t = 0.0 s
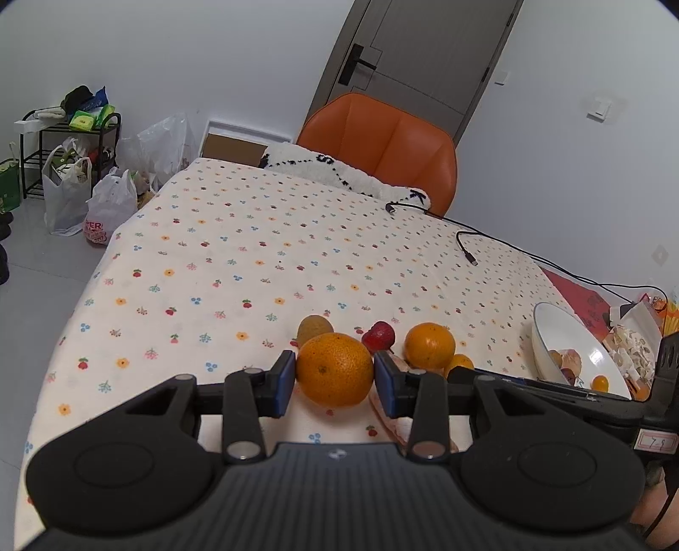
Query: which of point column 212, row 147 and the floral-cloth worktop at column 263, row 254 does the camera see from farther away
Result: Point column 212, row 147.
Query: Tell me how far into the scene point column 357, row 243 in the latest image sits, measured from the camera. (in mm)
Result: Approx. 371 mm.
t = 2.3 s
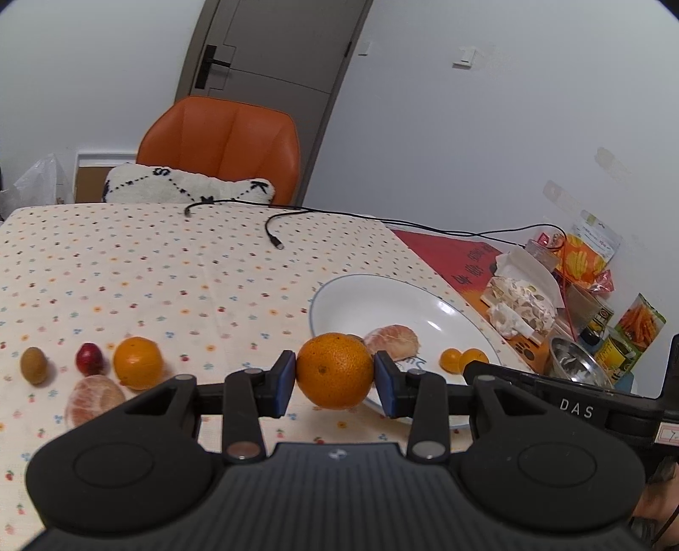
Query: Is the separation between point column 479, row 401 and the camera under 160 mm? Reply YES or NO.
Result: YES.
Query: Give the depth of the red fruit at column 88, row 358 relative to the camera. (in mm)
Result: Approx. 170 mm.
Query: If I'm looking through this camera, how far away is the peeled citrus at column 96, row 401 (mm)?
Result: Approx. 151 mm.
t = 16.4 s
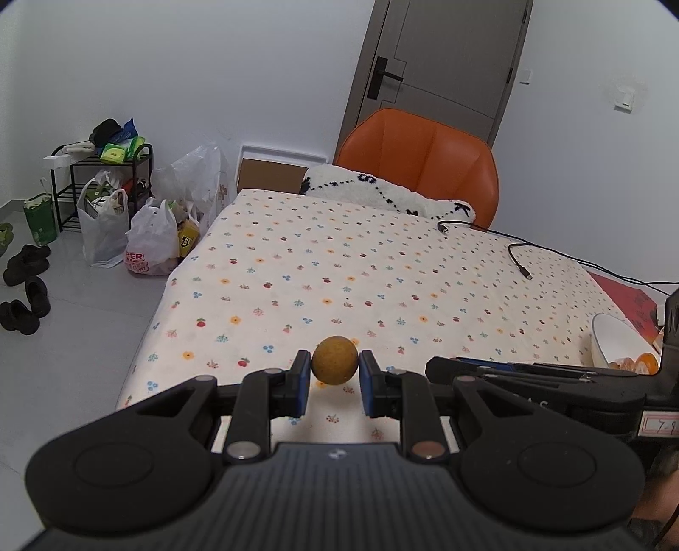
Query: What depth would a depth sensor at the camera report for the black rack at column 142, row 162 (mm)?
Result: Approx. 1313 mm.
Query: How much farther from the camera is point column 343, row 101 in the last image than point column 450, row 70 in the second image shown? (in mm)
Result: 433 mm.
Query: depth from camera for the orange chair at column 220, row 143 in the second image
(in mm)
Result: Approx. 823 mm.
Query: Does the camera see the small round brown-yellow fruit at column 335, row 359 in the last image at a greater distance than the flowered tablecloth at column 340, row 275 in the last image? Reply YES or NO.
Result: NO.
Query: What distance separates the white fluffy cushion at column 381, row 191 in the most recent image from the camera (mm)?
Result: Approx. 813 mm.
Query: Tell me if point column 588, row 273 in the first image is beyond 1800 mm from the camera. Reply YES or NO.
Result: NO.
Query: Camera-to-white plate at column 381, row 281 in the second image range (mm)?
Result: Approx. 367 mm.
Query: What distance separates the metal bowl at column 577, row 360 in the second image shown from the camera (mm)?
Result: Approx. 386 mm.
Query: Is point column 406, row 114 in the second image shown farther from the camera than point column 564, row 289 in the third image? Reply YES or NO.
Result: YES.
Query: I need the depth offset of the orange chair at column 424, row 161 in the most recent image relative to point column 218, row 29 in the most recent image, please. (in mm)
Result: Approx. -218 mm.
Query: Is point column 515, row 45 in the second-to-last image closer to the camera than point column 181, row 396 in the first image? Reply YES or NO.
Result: NO.
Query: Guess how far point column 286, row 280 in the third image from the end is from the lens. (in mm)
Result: Approx. 267 mm.
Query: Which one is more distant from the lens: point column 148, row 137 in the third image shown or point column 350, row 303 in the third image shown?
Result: Point column 148, row 137 in the third image shown.
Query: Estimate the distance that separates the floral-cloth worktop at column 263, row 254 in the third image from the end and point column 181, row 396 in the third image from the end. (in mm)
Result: Approx. 214 mm.
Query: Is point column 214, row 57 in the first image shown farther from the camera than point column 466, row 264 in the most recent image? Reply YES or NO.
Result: YES.
